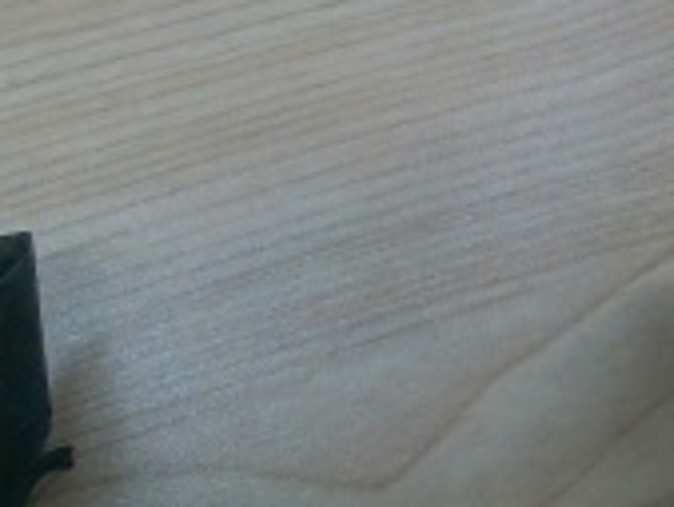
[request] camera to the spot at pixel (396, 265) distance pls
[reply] 5.2 inches
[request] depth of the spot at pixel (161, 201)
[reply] 5.3 inches
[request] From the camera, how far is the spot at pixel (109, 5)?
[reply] 5.8 inches
